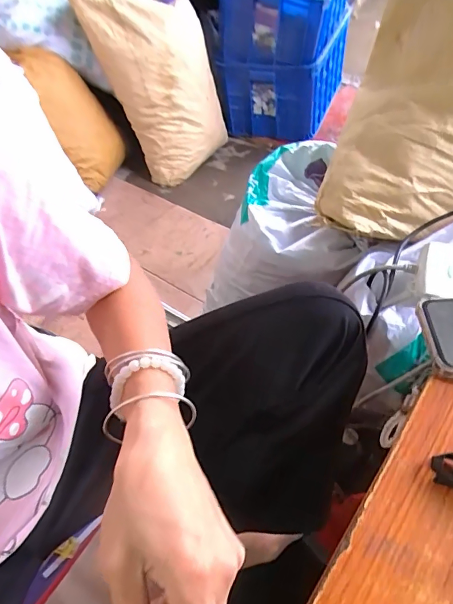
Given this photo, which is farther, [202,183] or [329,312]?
[202,183]

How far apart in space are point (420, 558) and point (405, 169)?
0.51 metres

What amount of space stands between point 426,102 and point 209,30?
1.43 metres

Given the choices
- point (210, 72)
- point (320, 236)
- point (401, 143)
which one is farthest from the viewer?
point (210, 72)

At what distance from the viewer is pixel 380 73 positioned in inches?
31.13

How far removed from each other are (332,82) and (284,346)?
1.85m

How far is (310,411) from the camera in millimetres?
373

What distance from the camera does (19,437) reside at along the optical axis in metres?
0.32

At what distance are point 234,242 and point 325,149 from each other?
0.802 ft

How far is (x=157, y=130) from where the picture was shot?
4.865ft

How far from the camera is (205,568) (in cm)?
19.8

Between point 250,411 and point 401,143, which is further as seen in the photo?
point 401,143

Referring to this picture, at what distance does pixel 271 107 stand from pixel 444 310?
4.838 ft

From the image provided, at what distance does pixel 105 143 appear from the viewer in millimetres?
1554

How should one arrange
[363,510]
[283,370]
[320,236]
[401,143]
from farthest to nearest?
1. [320,236]
2. [401,143]
3. [283,370]
4. [363,510]

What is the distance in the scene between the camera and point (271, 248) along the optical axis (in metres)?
0.73

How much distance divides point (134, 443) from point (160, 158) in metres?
1.47

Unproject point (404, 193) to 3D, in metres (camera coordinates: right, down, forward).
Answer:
(0.254, -0.155, 0.615)

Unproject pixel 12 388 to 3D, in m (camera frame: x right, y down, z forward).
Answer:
(-0.147, 0.060, 0.295)

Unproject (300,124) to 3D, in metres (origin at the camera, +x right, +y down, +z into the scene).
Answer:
(0.285, -0.686, 1.660)

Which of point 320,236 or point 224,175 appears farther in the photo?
point 224,175

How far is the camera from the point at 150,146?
5.099 ft

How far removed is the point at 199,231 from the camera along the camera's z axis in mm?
1385
